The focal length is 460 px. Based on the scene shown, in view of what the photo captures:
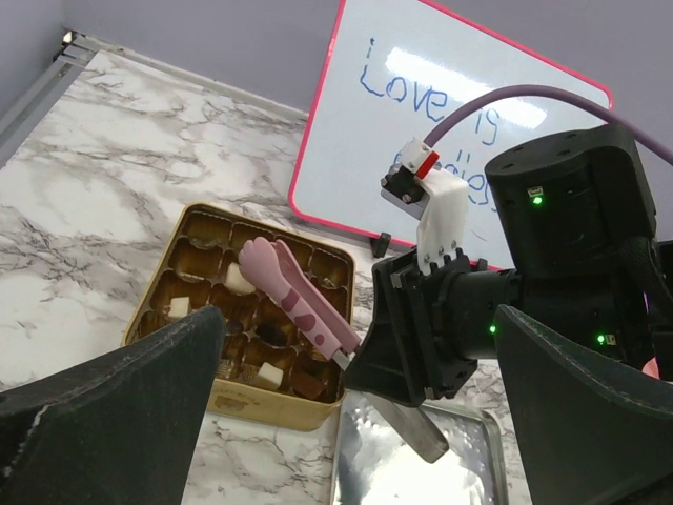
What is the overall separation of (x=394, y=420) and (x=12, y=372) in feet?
0.959

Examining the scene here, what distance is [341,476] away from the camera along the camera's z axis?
398 millimetres

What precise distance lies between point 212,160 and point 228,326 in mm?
265

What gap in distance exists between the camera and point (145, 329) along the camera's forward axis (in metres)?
0.382

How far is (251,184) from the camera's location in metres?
0.595

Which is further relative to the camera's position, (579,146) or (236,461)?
(236,461)

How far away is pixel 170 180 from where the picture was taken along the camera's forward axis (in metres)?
0.548

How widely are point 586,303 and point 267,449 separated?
0.289 metres

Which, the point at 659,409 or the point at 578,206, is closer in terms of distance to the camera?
the point at 659,409

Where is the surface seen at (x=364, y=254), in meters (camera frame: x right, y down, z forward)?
(0.037, 0.002, 0.589)

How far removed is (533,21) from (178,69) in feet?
1.714

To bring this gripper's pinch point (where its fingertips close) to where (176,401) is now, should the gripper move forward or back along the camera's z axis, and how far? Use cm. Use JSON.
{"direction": "back", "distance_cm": 3.2}

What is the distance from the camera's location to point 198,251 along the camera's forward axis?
44.7cm

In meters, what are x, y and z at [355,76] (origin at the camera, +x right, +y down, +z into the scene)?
(0.024, -0.211, 0.548)

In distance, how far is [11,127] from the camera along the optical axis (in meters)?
0.524

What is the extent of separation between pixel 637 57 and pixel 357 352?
673 mm

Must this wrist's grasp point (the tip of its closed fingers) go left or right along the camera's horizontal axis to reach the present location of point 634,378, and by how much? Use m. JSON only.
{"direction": "right", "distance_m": 0.051}

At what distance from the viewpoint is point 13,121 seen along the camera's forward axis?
1.746 feet

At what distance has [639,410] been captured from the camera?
0.064 meters

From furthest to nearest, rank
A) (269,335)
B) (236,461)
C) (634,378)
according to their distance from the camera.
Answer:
(269,335) > (236,461) > (634,378)

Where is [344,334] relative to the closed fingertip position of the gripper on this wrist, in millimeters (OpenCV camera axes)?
(0, 46, 222)

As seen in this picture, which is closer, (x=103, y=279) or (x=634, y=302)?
(x=634, y=302)

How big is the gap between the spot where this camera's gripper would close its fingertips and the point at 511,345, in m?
0.049

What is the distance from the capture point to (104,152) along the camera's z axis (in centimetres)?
53.8

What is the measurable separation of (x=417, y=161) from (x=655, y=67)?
0.656 m

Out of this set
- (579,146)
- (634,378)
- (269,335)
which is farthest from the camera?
(269,335)

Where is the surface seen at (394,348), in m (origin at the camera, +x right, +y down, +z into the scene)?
(0.041, 0.066, 0.309)
